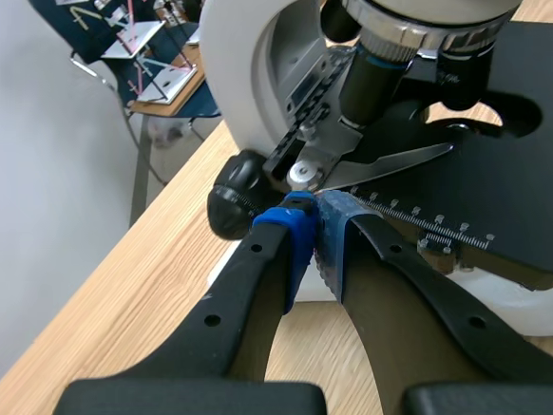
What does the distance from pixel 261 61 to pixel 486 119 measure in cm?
30.4

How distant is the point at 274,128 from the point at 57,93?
1.339 metres

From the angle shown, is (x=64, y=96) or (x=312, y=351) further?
(x=64, y=96)

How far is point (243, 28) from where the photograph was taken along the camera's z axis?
171 mm

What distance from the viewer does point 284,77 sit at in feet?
0.705

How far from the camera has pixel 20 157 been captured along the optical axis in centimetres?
115.3

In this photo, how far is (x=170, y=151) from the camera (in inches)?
70.25

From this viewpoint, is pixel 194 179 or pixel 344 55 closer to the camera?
pixel 344 55

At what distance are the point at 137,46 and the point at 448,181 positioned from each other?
116.1 centimetres

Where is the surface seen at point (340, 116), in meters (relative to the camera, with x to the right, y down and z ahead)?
(0.034, -0.049, 0.199)

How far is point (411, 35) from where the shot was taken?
0.409ft

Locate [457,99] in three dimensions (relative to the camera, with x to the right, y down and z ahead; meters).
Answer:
(0.081, -0.048, 0.165)

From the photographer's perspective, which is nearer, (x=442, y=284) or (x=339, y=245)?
(x=442, y=284)

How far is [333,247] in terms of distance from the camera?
11.8 centimetres

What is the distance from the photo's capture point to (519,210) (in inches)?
5.60

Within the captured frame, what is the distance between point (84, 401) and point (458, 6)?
0.133 metres

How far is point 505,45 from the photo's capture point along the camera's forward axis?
19.0 centimetres

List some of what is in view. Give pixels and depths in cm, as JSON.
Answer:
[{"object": "stage clip", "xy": [394, 162], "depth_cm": 17.1}]
